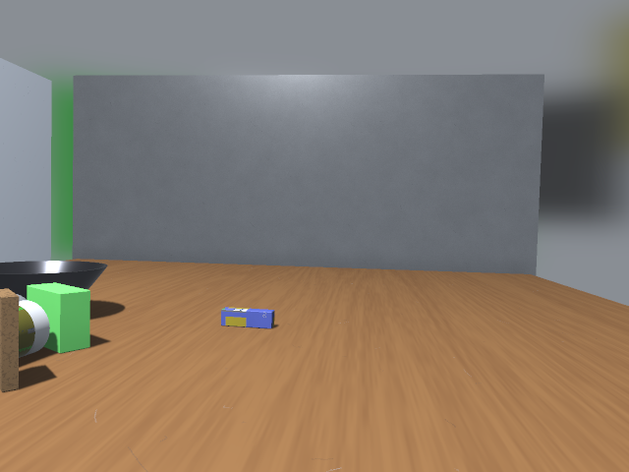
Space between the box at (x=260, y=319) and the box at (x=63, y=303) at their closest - 13.1 cm
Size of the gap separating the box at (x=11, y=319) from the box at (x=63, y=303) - 5.4 cm
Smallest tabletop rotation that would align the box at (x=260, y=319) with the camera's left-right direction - 10°
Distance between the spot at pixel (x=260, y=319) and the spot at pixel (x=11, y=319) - 23.5 cm
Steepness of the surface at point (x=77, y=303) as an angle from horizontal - 90°
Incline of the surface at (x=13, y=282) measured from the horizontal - 53°
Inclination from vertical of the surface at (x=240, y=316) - 1°
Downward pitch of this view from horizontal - 2°
